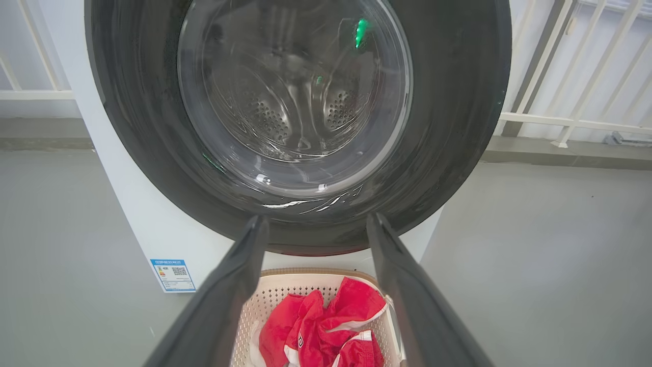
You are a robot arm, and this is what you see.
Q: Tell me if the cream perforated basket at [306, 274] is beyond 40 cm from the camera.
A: Yes.
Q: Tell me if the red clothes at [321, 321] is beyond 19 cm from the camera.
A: Yes.
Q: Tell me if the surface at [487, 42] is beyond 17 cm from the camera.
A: Yes.
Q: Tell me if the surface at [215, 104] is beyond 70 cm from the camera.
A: No.
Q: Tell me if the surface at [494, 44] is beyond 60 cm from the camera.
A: No.
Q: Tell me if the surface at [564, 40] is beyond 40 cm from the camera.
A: Yes.
